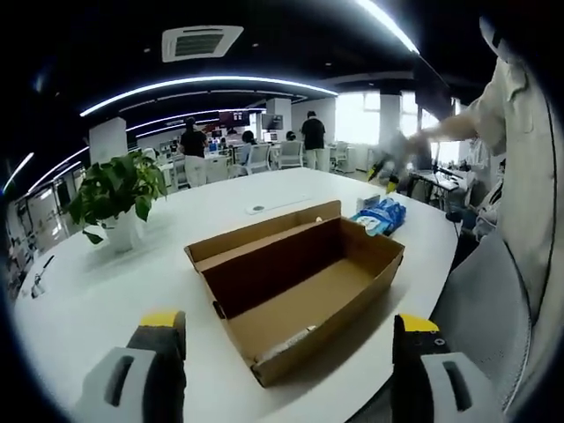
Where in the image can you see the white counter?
(132, 281)

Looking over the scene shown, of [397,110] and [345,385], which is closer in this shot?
[345,385]

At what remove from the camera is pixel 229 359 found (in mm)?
201

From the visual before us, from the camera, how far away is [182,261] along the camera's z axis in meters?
0.391

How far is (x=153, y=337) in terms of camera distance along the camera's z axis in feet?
0.197

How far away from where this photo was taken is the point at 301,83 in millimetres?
3604

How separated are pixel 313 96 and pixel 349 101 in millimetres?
1333

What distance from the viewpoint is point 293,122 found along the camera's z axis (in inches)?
226.23

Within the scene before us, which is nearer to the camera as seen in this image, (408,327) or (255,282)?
(408,327)

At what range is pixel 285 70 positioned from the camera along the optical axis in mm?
3127

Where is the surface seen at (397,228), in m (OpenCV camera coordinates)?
(0.338, -0.004, 0.517)

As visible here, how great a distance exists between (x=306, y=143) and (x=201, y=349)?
3.707 m

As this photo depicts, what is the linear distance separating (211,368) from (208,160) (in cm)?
302.9

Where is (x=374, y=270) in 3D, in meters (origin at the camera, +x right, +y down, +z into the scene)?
(0.168, 0.081, 0.342)

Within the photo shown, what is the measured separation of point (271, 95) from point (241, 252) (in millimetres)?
6292

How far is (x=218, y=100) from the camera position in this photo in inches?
176.10

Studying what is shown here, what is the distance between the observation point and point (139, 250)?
16.48 inches

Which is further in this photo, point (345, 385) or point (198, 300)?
point (198, 300)
